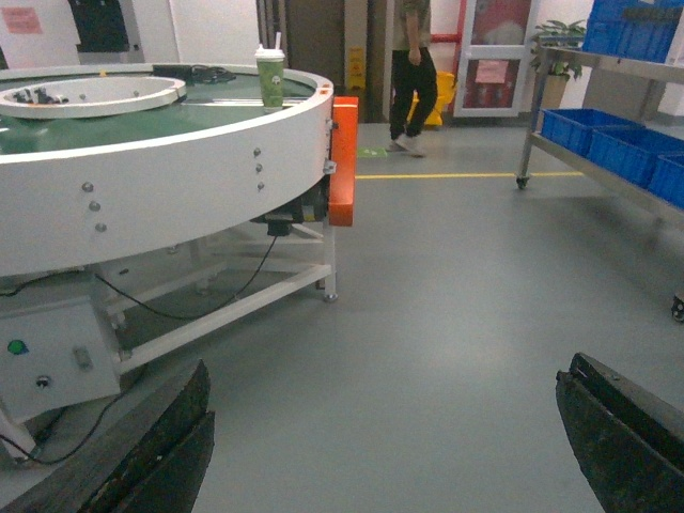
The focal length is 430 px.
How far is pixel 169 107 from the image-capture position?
1.440m

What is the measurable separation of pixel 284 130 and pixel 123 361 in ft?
2.684

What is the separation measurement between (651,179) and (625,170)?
131 millimetres

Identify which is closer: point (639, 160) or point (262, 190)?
point (262, 190)

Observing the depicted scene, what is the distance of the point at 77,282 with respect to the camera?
42.75 inches

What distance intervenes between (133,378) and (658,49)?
2.554 m

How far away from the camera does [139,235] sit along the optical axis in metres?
0.951

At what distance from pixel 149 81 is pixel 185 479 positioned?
1.988m

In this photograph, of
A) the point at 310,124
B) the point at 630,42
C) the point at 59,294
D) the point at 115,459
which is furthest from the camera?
the point at 630,42

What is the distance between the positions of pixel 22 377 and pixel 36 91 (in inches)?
43.60

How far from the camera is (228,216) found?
107.4 cm

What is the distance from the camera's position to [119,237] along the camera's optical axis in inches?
36.54

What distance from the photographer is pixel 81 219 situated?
87.6 centimetres

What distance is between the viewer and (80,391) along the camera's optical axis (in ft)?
3.719

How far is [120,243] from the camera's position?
3.068 feet

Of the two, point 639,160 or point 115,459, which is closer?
point 115,459

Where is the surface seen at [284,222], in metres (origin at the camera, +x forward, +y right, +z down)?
(1.521, -0.235, -0.159)

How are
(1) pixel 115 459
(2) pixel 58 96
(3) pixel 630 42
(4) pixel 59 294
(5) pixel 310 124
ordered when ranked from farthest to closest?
1. (3) pixel 630 42
2. (2) pixel 58 96
3. (5) pixel 310 124
4. (4) pixel 59 294
5. (1) pixel 115 459

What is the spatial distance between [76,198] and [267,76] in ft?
2.234

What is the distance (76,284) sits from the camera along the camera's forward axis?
42.39 inches

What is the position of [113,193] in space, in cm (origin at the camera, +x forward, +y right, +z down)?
(88.5, -48.9, -15.3)

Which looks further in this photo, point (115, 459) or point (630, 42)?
point (630, 42)

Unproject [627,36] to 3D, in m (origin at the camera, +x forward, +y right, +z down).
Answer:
(2.124, 1.363, -1.147)
